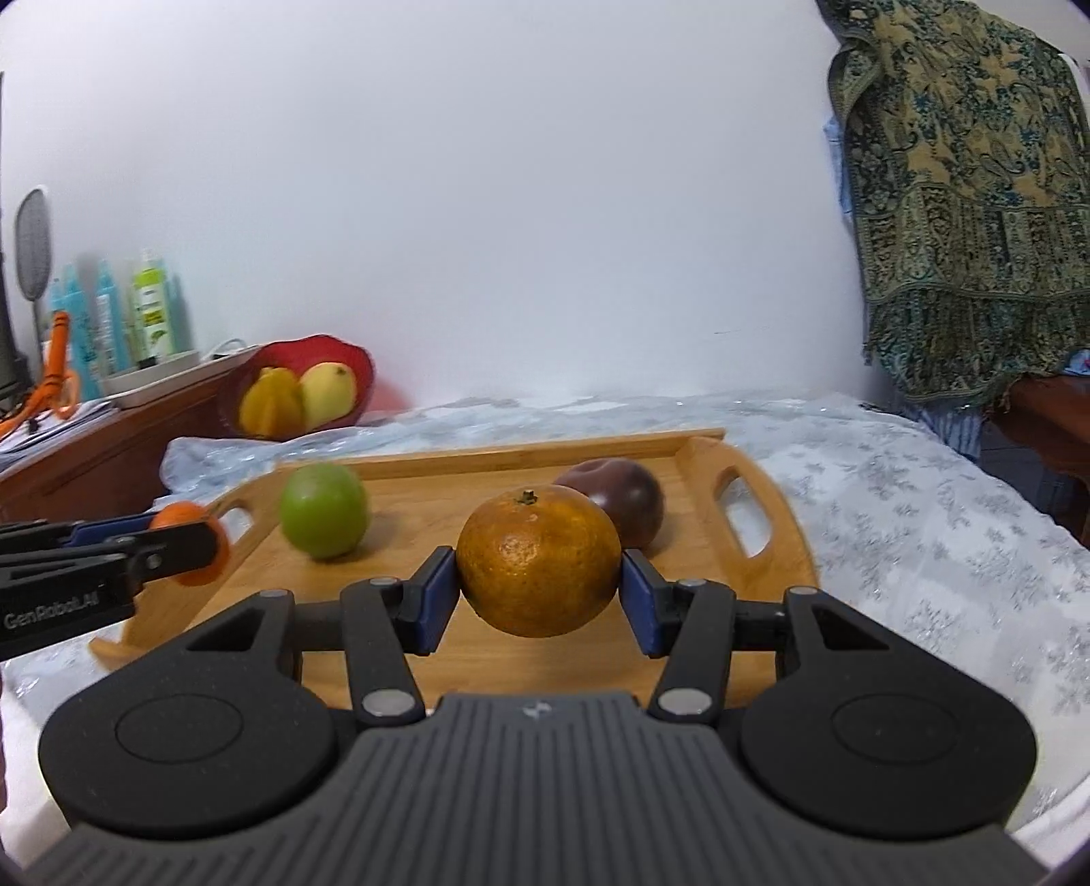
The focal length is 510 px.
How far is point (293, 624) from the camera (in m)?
0.08
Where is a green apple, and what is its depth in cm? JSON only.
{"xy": [324, 512], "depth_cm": 27.4}
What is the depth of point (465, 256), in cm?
68.6
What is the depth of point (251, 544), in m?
0.31
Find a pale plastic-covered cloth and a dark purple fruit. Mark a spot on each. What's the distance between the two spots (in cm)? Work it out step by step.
Pale plastic-covered cloth: pixel (920, 518), depth ≈ 26.5 cm
Dark purple fruit: pixel (631, 501), depth ≈ 25.1 cm
Offset in the image plane ≈ 20.9 cm
Depth offset = 26.5 - 25.1 = 1.4 cm
Distance = √(offset in the image plane² + depth offset²) = √(20.9² + 1.4²) = 20.9 cm
